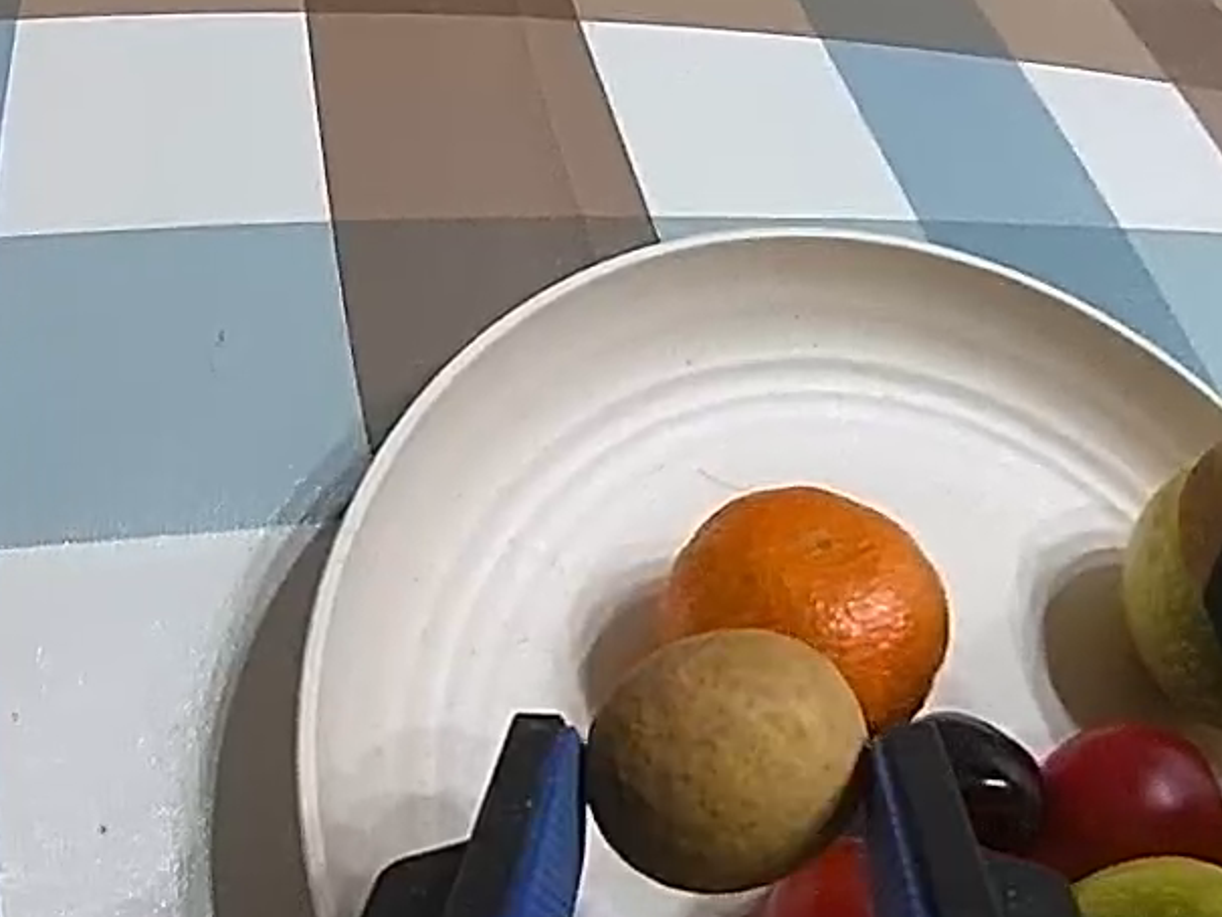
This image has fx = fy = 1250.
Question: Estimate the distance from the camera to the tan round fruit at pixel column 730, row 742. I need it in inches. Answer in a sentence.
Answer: It's roughly 4.6 inches from the lens.

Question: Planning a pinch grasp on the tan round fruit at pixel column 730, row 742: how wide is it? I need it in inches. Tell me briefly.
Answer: Looks like 1.0 inches.

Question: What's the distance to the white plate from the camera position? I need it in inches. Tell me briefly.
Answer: 9.2 inches.

